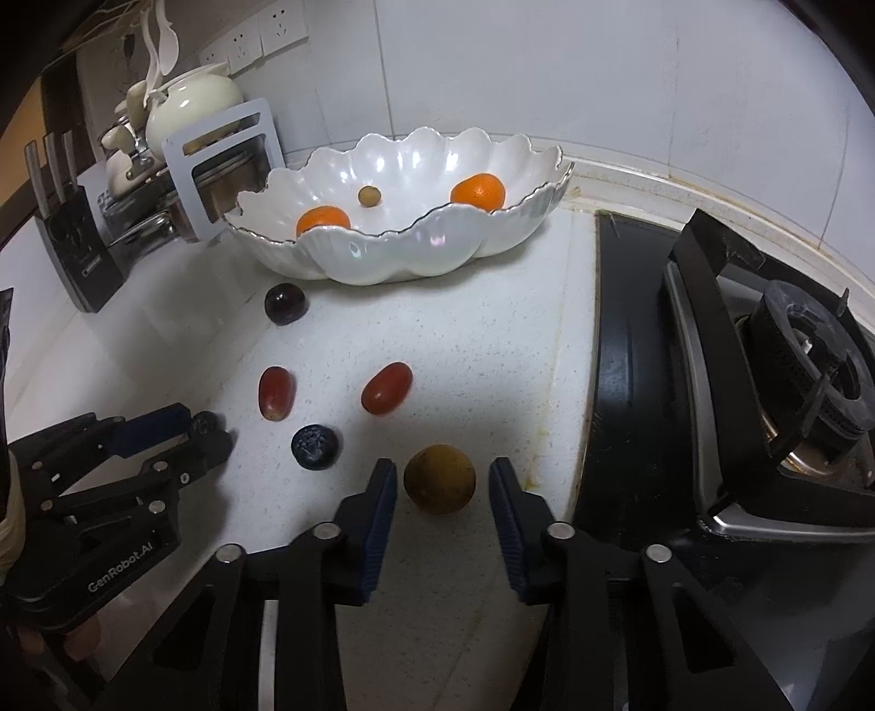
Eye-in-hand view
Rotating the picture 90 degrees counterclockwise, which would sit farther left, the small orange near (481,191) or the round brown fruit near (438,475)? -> The small orange
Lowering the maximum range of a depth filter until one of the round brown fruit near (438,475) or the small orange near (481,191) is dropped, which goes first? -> The small orange
